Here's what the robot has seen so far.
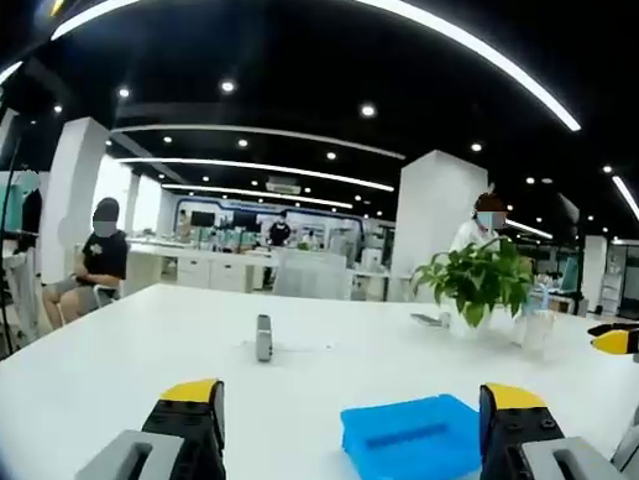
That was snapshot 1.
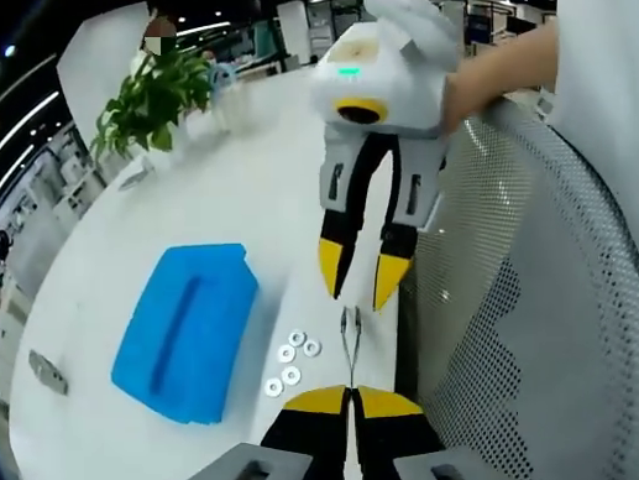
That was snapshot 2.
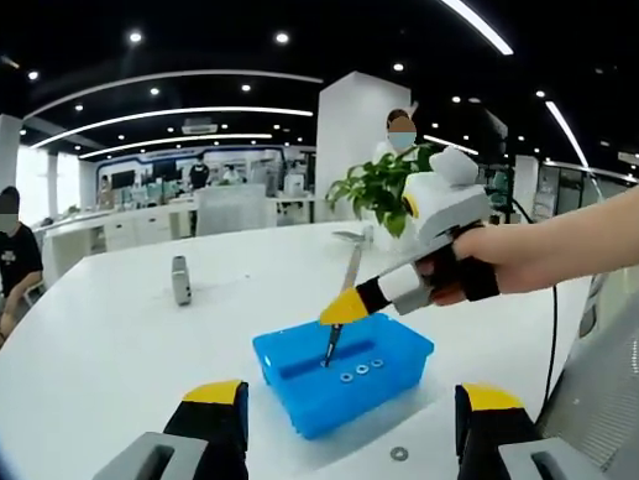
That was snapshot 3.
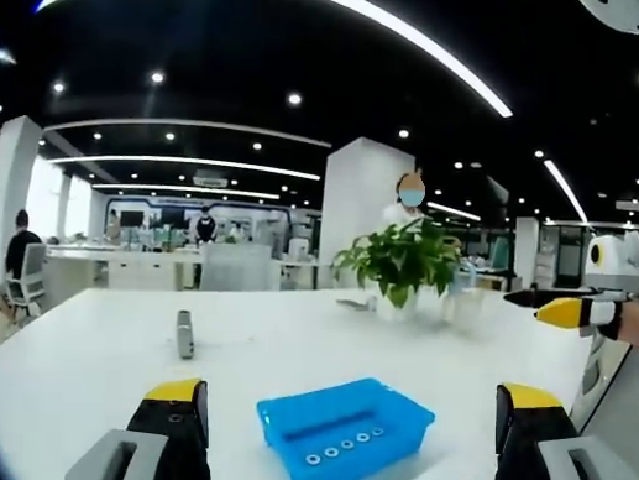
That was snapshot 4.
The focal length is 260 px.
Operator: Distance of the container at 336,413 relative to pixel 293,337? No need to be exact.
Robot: 1 foot
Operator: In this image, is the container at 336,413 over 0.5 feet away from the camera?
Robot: Yes
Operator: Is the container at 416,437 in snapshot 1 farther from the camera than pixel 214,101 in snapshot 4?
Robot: No
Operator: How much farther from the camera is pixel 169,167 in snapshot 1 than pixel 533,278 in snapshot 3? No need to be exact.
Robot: 16 feet
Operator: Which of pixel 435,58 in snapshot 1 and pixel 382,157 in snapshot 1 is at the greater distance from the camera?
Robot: Pixel 382,157 in snapshot 1
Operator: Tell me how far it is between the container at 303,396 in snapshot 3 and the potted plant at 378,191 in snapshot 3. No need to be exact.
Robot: 2 feet
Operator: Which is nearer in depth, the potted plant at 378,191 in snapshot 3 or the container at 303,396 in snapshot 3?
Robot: The container
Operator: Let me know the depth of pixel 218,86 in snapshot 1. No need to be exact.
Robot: 8 feet
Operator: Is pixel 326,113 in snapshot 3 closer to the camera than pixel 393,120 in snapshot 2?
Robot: No
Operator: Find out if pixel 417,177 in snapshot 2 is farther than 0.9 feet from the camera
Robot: No
